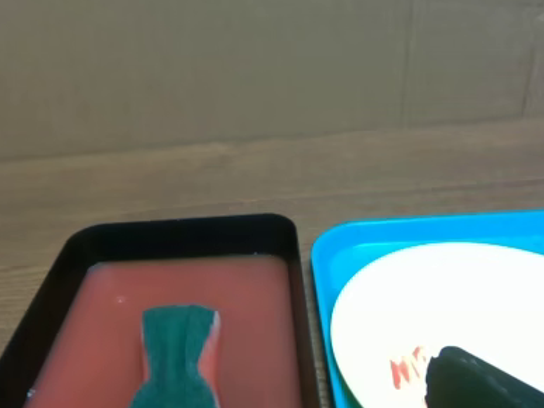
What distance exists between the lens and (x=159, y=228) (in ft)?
1.214

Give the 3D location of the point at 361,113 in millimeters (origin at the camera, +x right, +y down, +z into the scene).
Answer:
(114, -118, 614)

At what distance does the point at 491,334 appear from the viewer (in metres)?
0.307

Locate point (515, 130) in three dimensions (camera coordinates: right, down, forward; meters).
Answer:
(0.283, -0.087, 0.579)

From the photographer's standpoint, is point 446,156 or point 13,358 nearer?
point 13,358

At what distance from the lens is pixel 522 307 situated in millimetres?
323

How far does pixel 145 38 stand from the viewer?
1.835ft

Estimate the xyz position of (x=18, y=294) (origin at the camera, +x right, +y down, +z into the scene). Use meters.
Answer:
(-0.217, 0.078, 0.366)

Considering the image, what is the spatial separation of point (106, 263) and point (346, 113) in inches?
14.70

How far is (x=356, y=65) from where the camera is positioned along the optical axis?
1.915ft

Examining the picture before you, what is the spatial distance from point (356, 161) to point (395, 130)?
0.101 meters

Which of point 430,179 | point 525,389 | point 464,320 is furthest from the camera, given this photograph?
point 430,179

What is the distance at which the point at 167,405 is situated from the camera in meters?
0.239

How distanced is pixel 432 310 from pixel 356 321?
58 millimetres

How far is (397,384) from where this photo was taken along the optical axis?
0.276 metres

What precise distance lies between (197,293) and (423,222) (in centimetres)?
19.6

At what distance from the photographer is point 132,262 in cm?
38.3

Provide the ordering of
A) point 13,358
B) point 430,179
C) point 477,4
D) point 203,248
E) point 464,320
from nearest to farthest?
point 13,358, point 464,320, point 203,248, point 430,179, point 477,4

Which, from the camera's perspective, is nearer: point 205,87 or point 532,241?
point 532,241

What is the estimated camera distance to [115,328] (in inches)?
12.61

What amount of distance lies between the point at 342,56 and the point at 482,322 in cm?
37.2

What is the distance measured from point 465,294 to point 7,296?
0.360m
